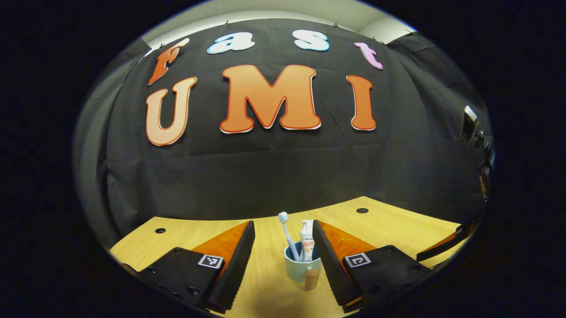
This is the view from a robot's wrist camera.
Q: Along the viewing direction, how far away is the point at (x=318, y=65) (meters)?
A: About 0.487 meters
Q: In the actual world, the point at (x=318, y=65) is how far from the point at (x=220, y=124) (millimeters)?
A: About 520 millimeters
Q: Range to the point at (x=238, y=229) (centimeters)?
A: About 11.9 centimeters
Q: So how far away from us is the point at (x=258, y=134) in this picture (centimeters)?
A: About 50.9 centimeters
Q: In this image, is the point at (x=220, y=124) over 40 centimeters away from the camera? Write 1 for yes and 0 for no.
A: 1
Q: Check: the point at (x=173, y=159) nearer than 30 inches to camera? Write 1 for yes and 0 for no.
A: 1
